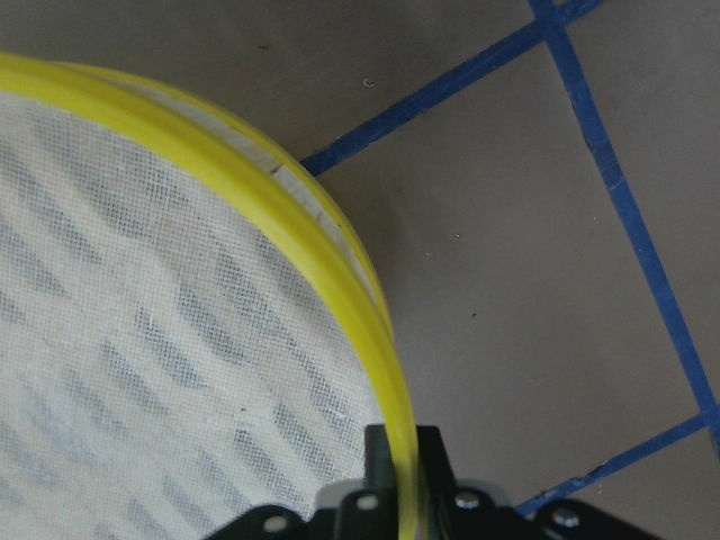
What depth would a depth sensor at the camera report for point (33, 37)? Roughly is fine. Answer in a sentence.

The distance from the camera to point (33, 37) is 23 centimetres.

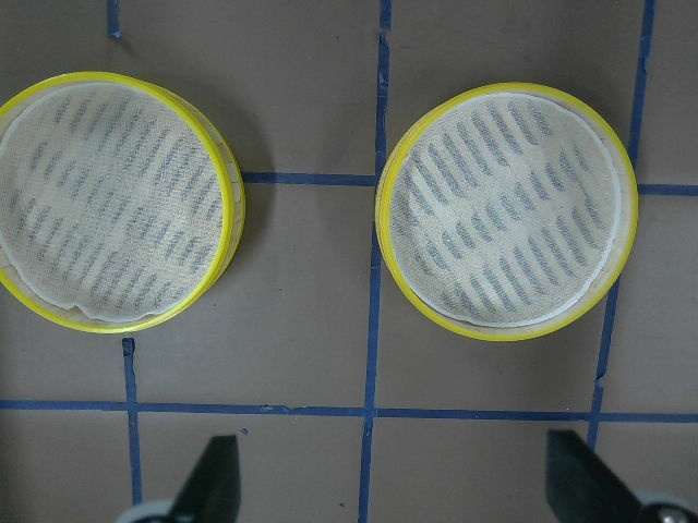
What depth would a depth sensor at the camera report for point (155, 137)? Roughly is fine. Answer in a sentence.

The distance from the camera to point (155, 137) is 44 centimetres.

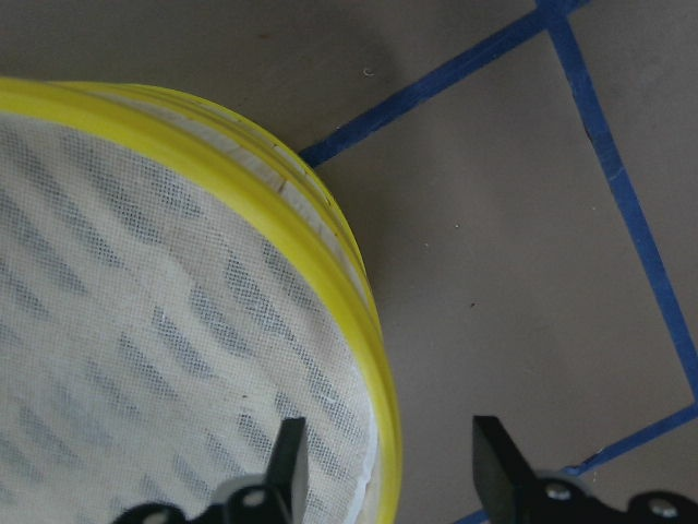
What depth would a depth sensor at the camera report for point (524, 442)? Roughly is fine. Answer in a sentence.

The distance from the camera to point (524, 442) is 30 centimetres.

